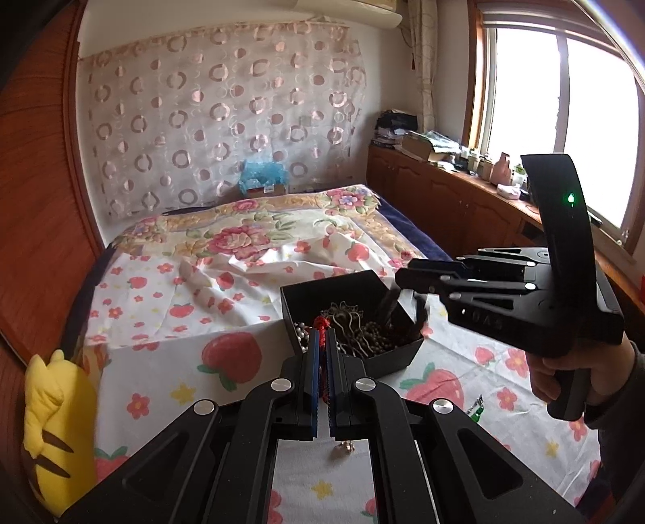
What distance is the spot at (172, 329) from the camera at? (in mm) Depth: 552 mm.
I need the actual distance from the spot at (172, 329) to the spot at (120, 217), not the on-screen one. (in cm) 170.1 cm
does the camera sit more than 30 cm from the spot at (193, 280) yes
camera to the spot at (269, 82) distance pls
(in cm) Roughly 141.9 cm.
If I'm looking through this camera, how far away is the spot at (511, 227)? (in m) The spot at (511, 227) sits about 1.026 m away.
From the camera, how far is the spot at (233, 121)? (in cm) The spot at (233, 121) sits about 151.4 cm away.
